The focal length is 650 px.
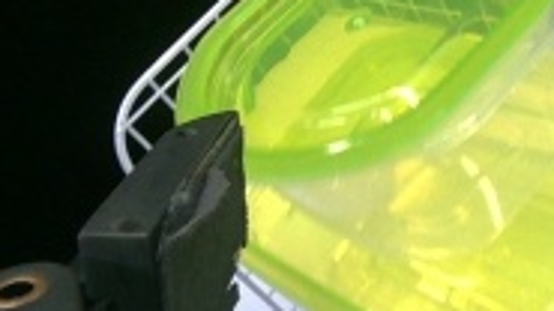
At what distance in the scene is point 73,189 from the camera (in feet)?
4.202

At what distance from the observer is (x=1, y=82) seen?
116.0 centimetres

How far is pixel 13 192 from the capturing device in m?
1.225

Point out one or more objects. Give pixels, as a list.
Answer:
- smaller lidded tub (393, 43)

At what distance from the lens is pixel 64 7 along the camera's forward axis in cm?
117.1

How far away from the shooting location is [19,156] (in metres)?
1.213

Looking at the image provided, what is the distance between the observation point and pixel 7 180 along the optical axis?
1.213 metres
